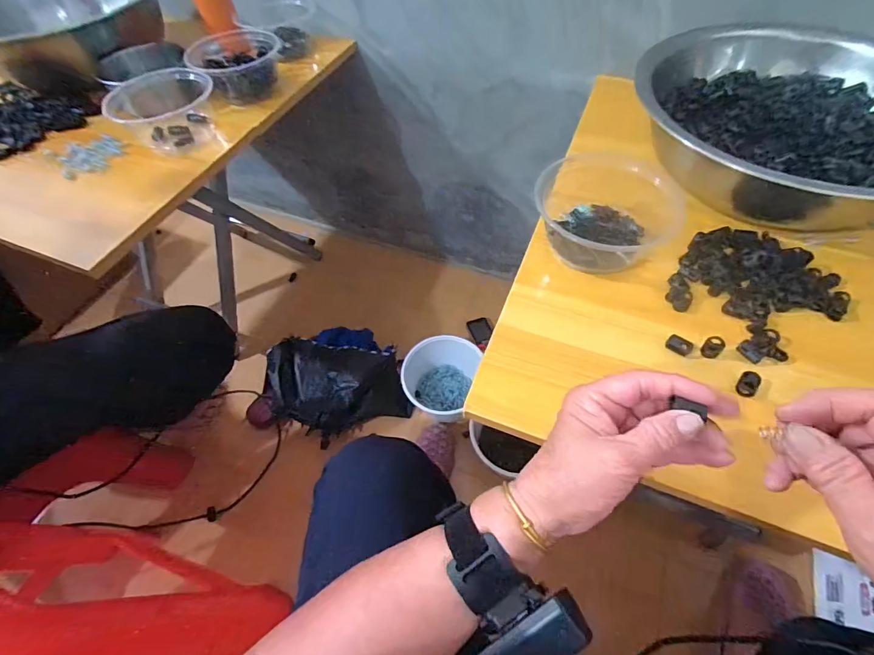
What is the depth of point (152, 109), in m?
0.551
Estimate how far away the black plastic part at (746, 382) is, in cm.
33.1
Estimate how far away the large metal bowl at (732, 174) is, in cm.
44.2
